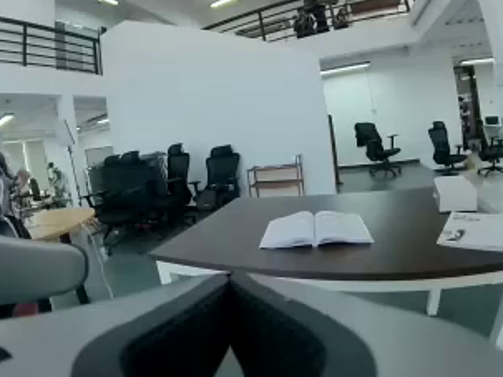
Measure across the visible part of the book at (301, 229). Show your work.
Real span ≈ 38.3 cm
Endpoints: (265, 231), (366, 226)
Apparent span = √((366 - 265)² + (231 - 226)²) = 101 px
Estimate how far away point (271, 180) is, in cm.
353.4
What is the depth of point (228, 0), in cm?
774.6
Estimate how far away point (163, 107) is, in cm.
426.1
